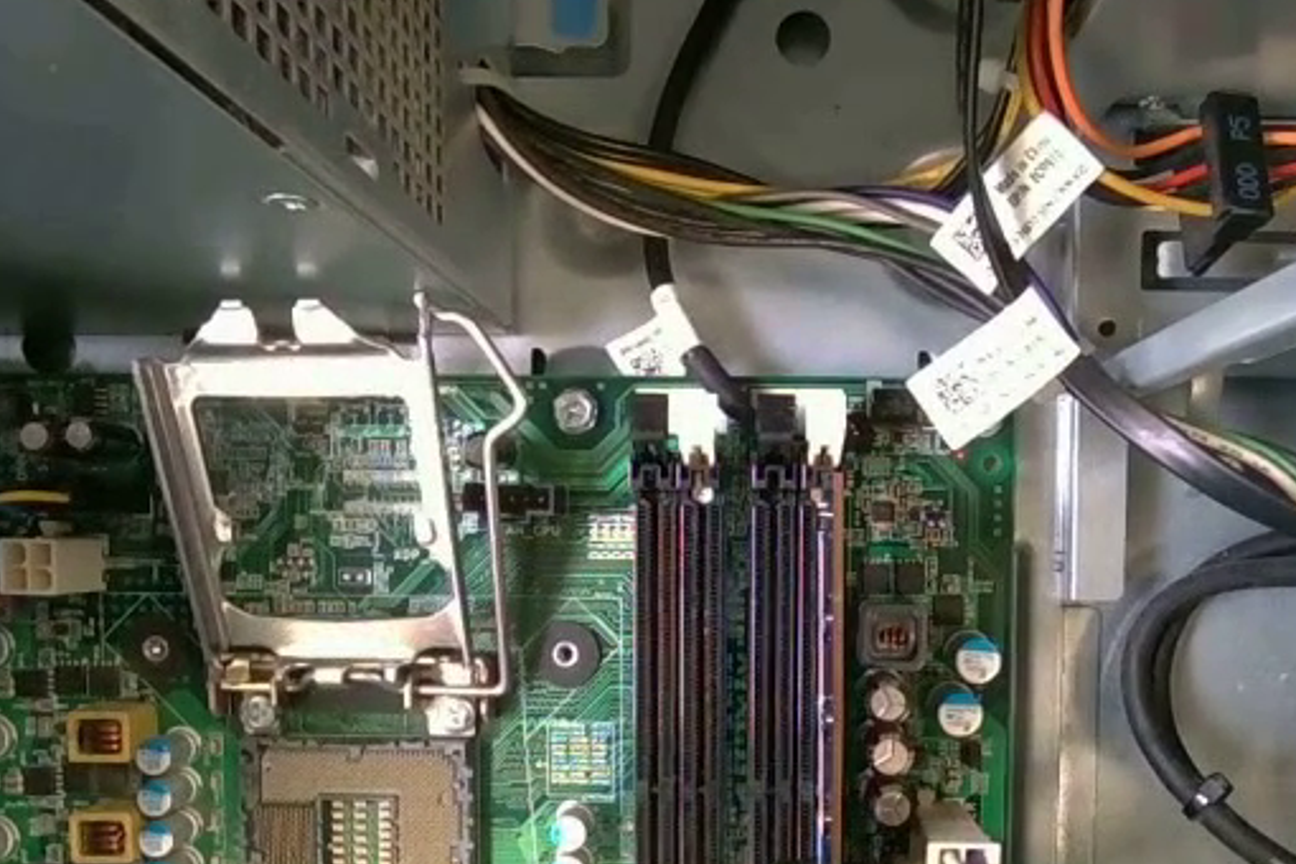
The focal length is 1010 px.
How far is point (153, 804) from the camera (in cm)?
17.4
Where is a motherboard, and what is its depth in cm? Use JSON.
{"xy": [560, 728], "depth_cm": 18.2}
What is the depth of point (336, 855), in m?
0.182
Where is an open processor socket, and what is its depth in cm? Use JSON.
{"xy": [341, 852], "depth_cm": 18.2}
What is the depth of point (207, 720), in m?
0.182
